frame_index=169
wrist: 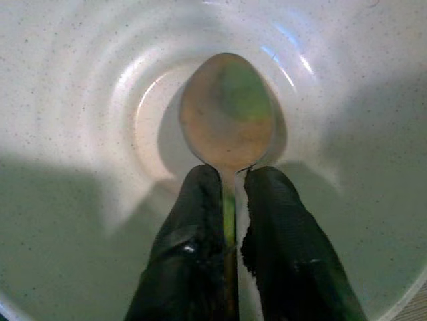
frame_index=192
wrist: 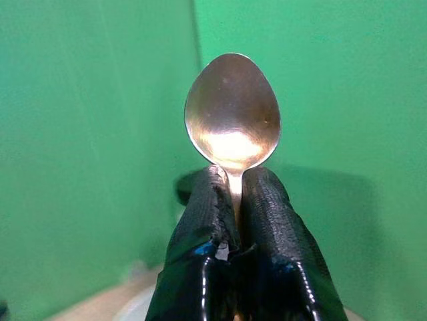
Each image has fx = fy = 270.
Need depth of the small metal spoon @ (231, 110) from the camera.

11.6cm

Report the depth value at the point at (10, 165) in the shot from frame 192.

33.5cm

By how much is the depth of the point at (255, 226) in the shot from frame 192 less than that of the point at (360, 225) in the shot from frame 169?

3.7cm

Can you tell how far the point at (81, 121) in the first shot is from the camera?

12.0cm

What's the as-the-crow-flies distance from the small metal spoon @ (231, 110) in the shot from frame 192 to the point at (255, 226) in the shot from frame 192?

6.0cm

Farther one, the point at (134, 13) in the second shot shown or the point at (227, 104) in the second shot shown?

the point at (134, 13) in the second shot shown

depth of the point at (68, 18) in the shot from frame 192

34.3cm

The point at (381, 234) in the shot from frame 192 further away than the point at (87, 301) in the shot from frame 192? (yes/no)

no

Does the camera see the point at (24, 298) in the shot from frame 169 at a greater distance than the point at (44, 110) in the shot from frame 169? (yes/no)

no

